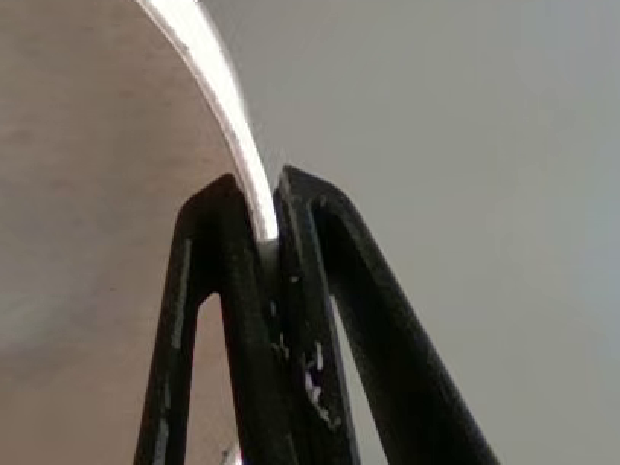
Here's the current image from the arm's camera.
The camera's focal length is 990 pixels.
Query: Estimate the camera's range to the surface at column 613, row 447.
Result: Maybe 26.4 centimetres.
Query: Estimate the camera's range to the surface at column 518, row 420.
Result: Maybe 26.2 centimetres.
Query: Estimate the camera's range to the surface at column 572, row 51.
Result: Maybe 21.6 centimetres.
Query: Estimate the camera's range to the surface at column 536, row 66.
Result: Maybe 21.8 centimetres.
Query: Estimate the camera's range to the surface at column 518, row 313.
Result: Maybe 24.6 centimetres.
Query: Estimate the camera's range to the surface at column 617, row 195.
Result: Maybe 23.0 centimetres.
